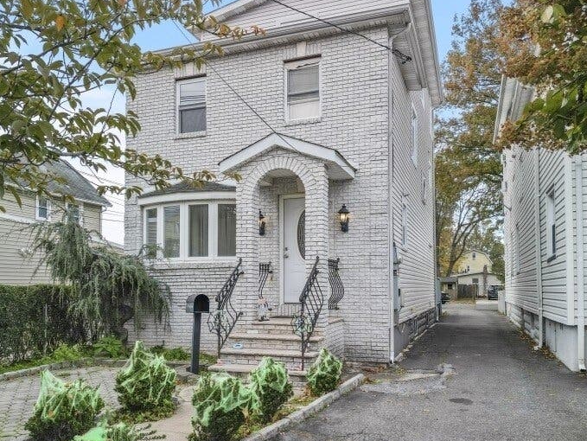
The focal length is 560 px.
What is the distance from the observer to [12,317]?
9489 mm

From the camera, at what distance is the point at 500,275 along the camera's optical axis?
56.3 metres

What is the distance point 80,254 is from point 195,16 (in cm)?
669

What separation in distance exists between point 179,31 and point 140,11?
216 centimetres

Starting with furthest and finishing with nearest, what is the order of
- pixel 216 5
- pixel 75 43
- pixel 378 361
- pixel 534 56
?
pixel 378 361 > pixel 534 56 > pixel 216 5 > pixel 75 43

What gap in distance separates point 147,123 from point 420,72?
6277 mm

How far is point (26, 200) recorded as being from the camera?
19.7 meters

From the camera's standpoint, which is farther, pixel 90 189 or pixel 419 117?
pixel 90 189

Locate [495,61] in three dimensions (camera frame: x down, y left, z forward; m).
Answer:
(-6.19, -7.89, 21.76)

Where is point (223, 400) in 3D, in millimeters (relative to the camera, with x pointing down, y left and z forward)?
(1566, 609, 4903)

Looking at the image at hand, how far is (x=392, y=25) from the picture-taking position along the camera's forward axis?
33.4 feet

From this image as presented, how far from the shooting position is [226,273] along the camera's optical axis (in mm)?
10807

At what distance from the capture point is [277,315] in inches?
411

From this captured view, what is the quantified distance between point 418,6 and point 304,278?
6.22 m

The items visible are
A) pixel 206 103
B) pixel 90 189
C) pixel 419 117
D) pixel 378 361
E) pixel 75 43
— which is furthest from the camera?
pixel 90 189

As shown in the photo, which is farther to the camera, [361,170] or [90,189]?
[90,189]

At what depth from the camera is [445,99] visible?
82.4 ft

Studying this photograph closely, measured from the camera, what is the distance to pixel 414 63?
471 inches

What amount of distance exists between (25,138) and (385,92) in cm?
778

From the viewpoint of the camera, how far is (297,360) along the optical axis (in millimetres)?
8556

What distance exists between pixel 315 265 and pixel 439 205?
3447 cm

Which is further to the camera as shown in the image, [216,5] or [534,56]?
[534,56]

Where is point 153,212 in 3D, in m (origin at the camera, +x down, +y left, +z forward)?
(-0.18, 2.97, 11.86)
